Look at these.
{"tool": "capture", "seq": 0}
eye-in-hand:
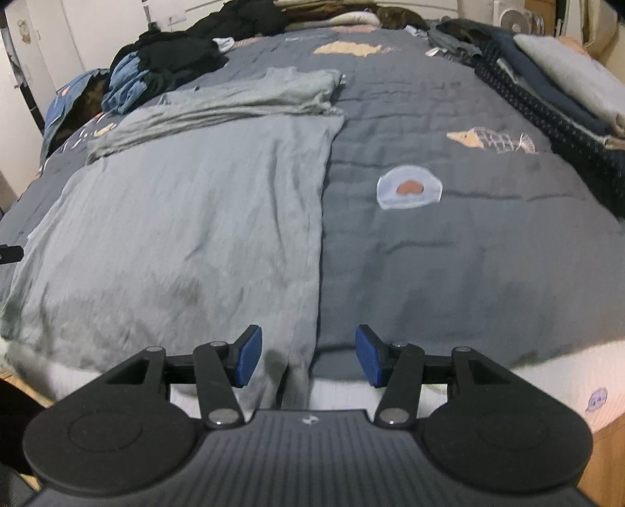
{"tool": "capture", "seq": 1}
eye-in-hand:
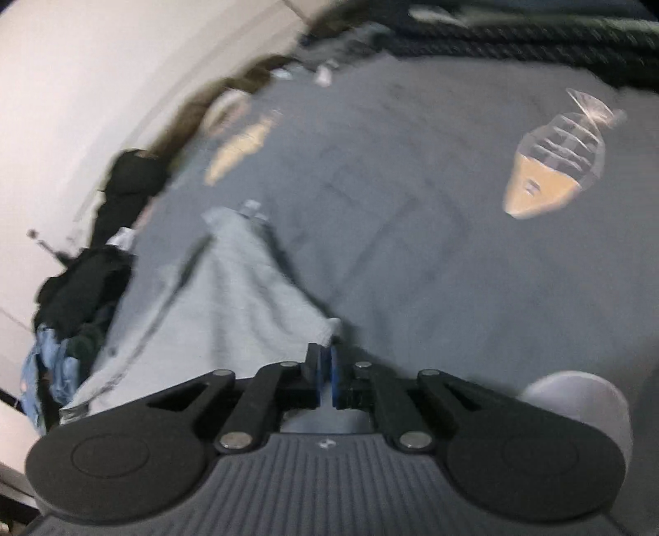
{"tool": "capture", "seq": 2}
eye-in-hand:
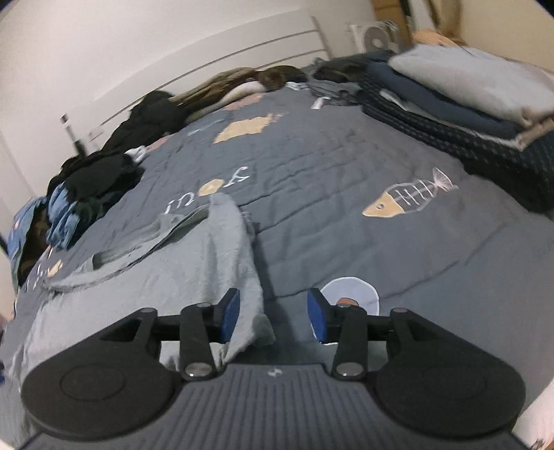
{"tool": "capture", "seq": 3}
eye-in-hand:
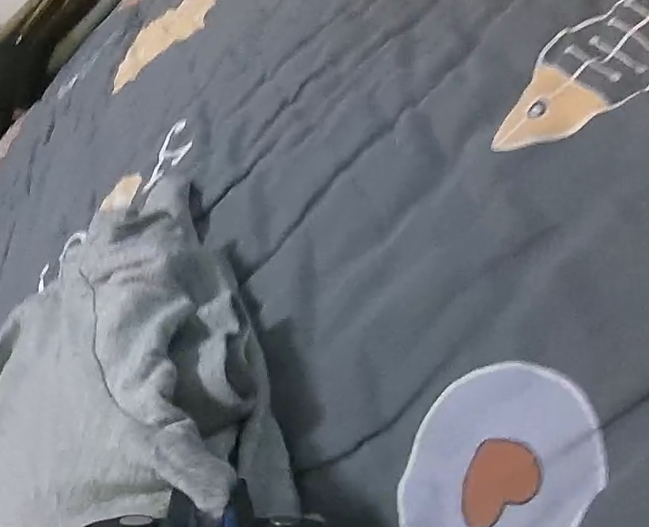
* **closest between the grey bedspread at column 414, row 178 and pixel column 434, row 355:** pixel column 434, row 355
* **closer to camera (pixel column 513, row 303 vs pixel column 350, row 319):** pixel column 513, row 303
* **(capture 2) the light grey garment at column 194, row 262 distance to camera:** 29 cm
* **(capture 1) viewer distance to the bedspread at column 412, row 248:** 18 cm
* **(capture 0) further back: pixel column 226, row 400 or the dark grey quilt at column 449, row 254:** the dark grey quilt at column 449, row 254
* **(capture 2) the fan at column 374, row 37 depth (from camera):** 120 cm
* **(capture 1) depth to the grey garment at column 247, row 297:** 21 cm
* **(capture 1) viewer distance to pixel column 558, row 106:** 14 cm
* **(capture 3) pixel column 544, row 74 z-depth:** 21 cm
